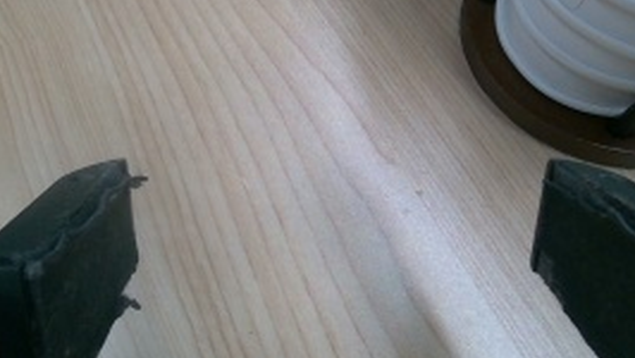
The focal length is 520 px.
**Where along the depth axis is the surface at (72, 44), counting from the camera?**
0.208 m

**Depth of the surface at (185, 158) from the viewer?**
0.185 m

**Which is nearer in depth, the surface at (342, 263) or the surface at (37, 325)?**
the surface at (37, 325)

**Tell me how far into the scene the surface at (180, 44) sits, measured from the camera.**
0.205 m

**Using depth, how far is the surface at (180, 44) from the surface at (342, 263)?**
0.110 m

**How much is the distance from the surface at (185, 158) to the surface at (37, 325)?**
0.125 m

